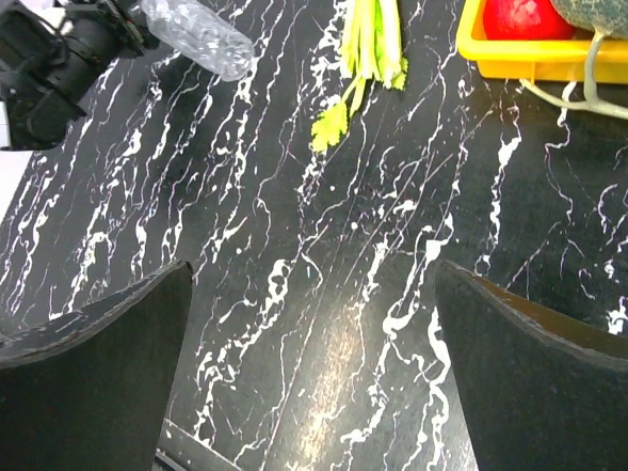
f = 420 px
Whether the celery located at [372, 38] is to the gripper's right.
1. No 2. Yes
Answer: 2. Yes
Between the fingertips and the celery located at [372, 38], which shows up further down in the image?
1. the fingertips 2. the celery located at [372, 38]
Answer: 1. the fingertips
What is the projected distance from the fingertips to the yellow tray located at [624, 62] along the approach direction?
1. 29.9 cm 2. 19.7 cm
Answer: 2. 19.7 cm
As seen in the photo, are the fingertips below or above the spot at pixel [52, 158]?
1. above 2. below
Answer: 2. below
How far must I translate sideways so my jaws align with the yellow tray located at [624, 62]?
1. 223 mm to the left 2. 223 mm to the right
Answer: 2. 223 mm to the right
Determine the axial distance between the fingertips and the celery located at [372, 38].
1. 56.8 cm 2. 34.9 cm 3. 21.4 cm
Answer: 2. 34.9 cm
